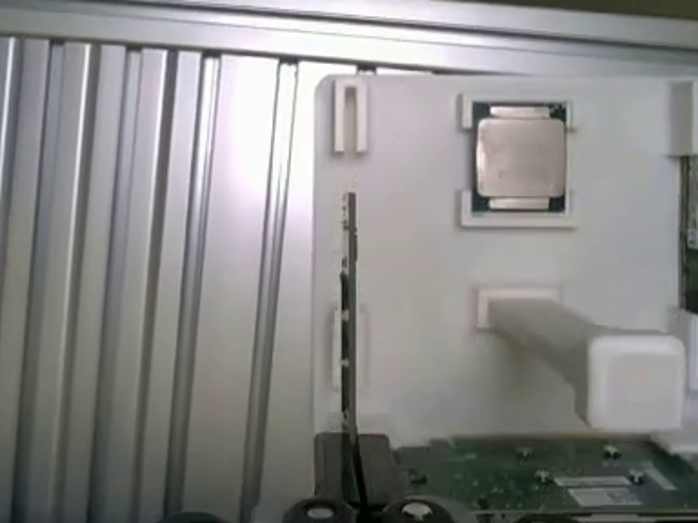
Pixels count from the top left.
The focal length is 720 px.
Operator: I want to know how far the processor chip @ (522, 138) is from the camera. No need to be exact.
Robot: 34 centimetres.
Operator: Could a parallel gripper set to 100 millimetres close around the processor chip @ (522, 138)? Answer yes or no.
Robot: Yes.
